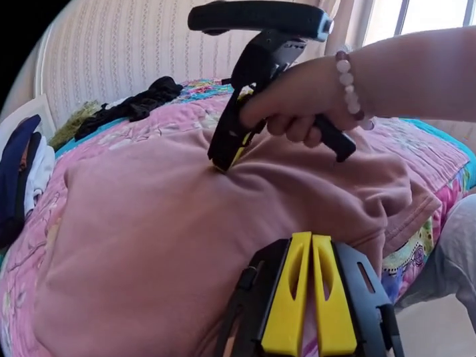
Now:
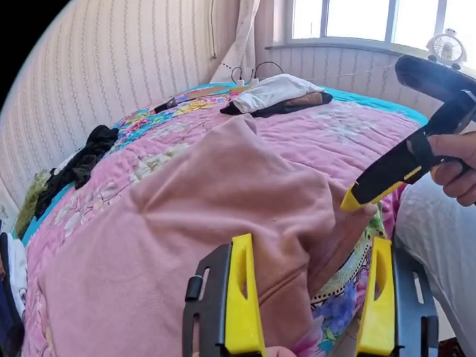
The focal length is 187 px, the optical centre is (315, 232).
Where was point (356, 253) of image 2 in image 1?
[409, 244]
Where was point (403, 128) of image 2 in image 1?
[455, 156]
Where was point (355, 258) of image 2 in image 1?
[408, 248]
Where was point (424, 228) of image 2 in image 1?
[468, 241]
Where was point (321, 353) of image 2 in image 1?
hidden
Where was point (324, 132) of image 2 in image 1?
[389, 139]
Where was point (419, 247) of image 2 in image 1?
[460, 258]
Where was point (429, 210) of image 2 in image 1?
out of view
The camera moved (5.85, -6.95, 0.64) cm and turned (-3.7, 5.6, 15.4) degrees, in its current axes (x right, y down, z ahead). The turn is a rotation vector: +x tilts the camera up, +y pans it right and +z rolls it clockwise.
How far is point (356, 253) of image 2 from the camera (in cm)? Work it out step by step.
Match in image 1: (409, 244)
Lens distortion: too large to triangulate
Depth by eye ≈ 28.1 cm
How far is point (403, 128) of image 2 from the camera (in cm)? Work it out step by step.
Match in image 1: (455, 156)
Lens distortion: too large to triangulate
Depth by eye ≈ 55.8 cm
